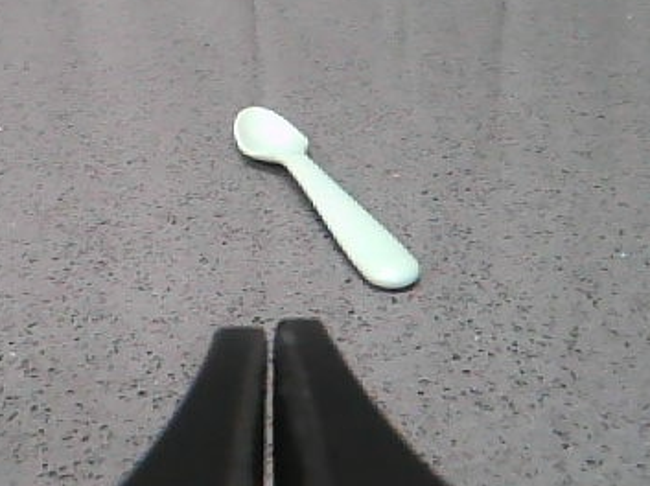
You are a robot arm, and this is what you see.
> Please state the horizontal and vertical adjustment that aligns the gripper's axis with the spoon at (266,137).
0.7 cm right, 8.0 cm down
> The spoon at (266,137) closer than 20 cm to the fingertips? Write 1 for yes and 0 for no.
0
